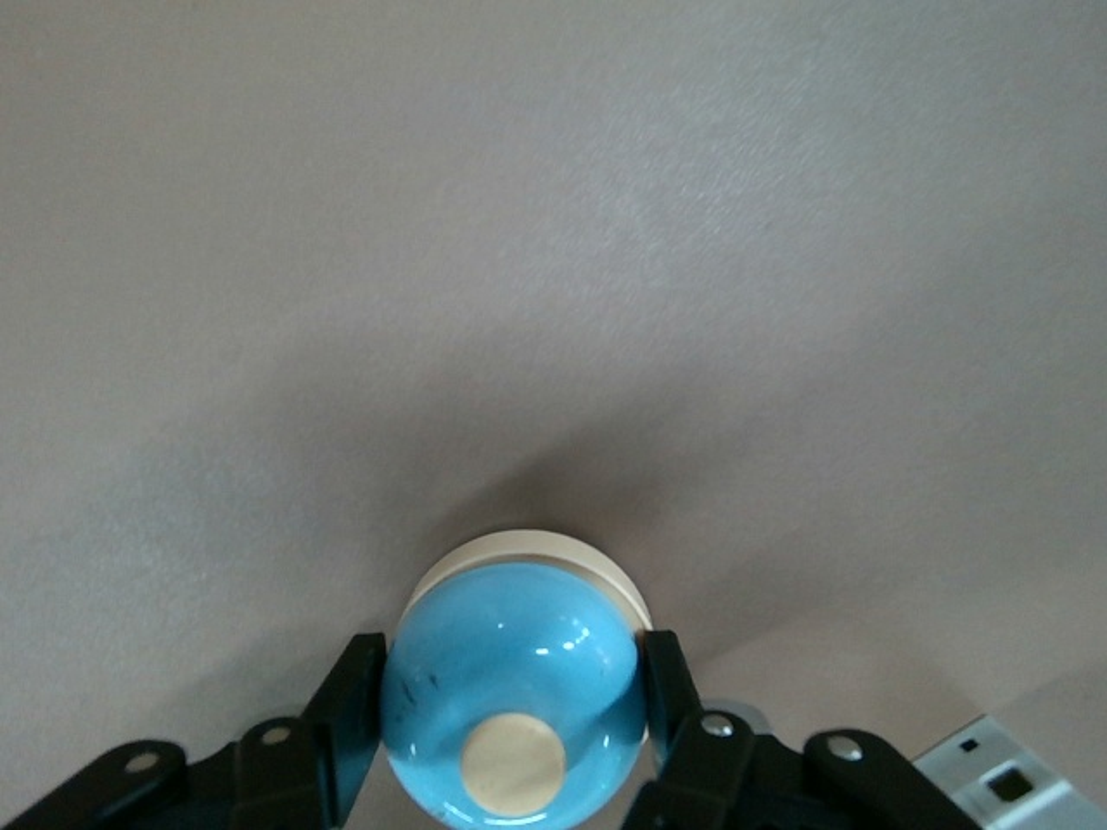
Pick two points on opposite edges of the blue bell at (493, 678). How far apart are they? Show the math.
True size ~ 5.3 cm
Endpoints: (385, 675), (643, 684)
Apparent size = sqrt((643 - 385)**2 + (684 - 675)**2) = 258 px
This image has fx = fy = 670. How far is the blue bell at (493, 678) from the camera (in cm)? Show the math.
Depth = focal length * true size / apparent size = 670 * 5.3 / 258 = 13.8 cm
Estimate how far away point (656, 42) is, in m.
0.150
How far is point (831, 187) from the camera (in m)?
0.154
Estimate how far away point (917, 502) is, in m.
0.162
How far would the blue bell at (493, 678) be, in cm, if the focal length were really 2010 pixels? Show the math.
Depth = focal length * true size / apparent size = 2010 * 5.3 / 258 = 41.3 cm
